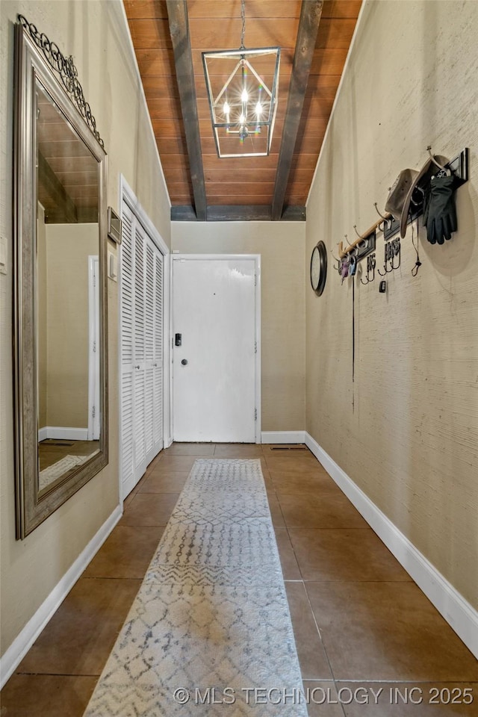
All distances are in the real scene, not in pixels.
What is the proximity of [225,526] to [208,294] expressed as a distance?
2413 mm

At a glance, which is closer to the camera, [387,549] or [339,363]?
[387,549]

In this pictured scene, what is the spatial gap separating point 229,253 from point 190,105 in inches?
55.0

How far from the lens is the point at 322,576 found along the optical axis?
1483 mm

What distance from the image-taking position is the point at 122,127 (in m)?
2.09

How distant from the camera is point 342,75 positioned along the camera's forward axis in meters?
2.47

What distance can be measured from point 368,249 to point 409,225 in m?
0.47

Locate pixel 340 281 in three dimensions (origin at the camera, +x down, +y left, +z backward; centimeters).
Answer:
(-58, -76, -256)

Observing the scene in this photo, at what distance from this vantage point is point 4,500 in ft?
3.36

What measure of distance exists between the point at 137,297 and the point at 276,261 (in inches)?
68.4

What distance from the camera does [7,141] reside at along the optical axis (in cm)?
103

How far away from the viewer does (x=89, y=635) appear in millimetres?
1181

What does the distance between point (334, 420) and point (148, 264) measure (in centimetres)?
203

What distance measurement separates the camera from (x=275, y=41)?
2.31m

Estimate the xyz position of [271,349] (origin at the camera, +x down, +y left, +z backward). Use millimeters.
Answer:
(-102, -354, -3699)

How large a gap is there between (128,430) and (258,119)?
226 cm

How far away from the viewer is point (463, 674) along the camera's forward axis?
1.04m

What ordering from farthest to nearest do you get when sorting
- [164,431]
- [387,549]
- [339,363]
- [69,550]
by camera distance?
[164,431] → [339,363] → [387,549] → [69,550]

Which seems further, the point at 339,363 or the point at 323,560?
the point at 339,363

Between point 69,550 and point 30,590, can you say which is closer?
point 30,590

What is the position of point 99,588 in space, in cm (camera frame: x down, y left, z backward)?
(96, 58, -141)

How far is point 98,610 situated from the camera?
1.30 meters

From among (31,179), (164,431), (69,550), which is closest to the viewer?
(31,179)
